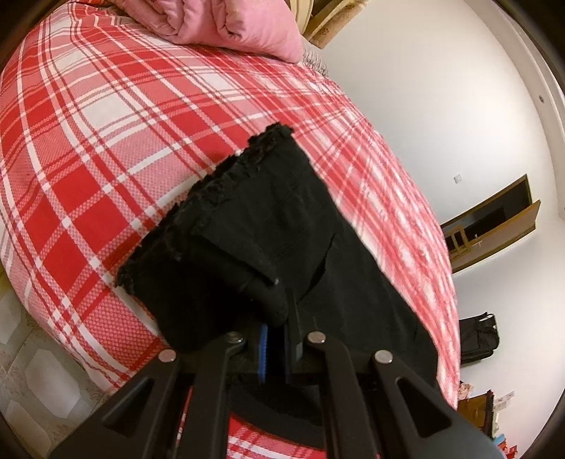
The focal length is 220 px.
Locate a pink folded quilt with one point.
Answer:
(226, 25)

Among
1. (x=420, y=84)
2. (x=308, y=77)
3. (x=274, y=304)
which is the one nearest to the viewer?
(x=274, y=304)

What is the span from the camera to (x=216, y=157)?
0.608 ft

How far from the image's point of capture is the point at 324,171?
1.035 feet

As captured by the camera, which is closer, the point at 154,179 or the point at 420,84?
the point at 154,179

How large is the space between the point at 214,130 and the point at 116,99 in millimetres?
115

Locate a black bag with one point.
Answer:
[480,335]

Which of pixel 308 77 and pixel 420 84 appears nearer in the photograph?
pixel 308 77

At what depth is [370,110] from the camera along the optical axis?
62.40 inches

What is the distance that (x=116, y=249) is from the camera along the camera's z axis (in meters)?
0.113

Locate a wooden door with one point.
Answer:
[505, 230]

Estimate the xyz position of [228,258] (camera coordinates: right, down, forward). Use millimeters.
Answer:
(-21, 8, 94)

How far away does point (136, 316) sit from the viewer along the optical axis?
0.110 meters

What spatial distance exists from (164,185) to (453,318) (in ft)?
3.588

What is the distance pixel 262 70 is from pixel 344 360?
0.534 metres

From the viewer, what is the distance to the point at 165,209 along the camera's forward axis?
141 millimetres

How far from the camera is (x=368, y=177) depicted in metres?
0.466

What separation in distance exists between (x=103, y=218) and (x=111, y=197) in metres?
0.017

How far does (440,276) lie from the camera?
0.649 m

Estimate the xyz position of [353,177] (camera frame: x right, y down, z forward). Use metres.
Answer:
(0.152, -0.123, 0.394)
